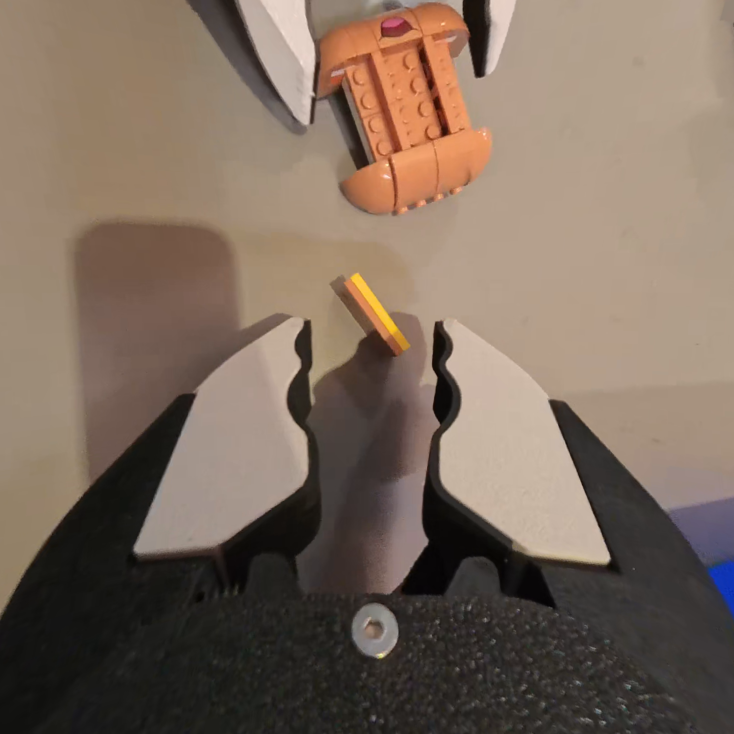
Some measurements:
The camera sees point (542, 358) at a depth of 0.182m.
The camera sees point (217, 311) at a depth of 0.140m.
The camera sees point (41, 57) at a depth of 0.125m.
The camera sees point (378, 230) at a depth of 0.159m.
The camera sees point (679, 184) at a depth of 0.214m.
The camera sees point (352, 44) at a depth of 0.126m.
